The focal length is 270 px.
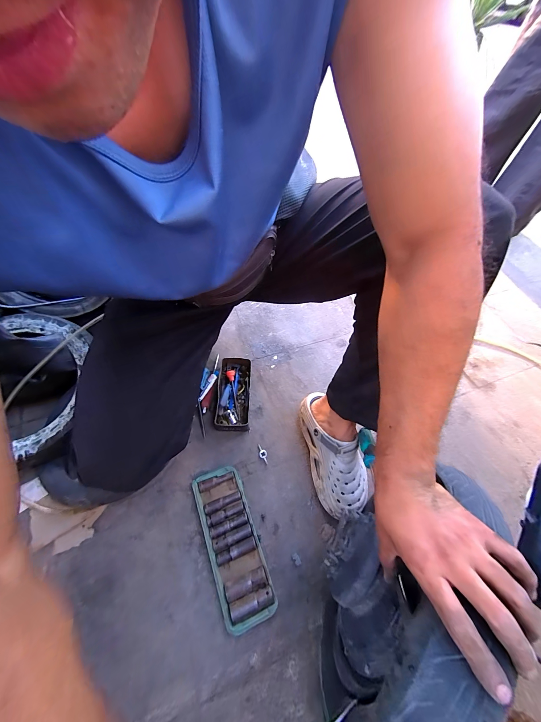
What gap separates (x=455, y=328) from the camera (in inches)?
9.28

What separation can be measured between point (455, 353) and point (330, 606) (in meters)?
0.49

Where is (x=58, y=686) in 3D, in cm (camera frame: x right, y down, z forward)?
(-16.5, 25.2, 20.6)

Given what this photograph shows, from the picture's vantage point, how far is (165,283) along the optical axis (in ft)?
0.85

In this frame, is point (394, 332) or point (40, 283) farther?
point (394, 332)

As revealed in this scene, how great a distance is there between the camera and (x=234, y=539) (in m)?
0.53

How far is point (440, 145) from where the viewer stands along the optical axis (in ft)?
0.62

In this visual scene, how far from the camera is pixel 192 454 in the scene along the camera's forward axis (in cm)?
64.2

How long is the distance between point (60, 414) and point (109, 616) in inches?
15.55

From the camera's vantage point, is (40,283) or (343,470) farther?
(343,470)

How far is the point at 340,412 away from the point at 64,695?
0.49 m

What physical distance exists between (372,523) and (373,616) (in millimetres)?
104

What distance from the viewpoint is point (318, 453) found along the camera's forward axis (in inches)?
23.82

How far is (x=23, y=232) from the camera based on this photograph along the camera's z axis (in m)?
0.16

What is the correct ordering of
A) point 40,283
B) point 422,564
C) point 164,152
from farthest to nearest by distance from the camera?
1. point 422,564
2. point 164,152
3. point 40,283

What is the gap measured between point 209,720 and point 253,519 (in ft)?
0.93

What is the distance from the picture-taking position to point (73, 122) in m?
0.09

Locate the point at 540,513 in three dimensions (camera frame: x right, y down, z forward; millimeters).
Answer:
(293, 166, 288)

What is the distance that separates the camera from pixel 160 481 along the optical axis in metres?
0.60

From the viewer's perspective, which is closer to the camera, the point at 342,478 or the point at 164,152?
the point at 164,152

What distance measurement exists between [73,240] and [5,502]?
20.1 centimetres

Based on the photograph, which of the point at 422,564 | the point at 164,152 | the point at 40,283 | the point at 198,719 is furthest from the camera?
the point at 198,719

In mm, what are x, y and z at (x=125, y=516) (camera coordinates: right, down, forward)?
(-307, 330, 562)
